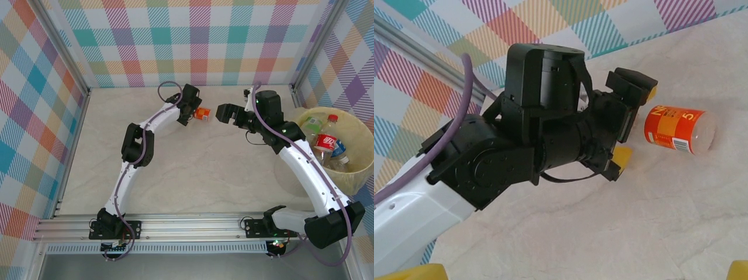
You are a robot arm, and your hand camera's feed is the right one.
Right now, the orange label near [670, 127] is 316 mm from the gripper tips.
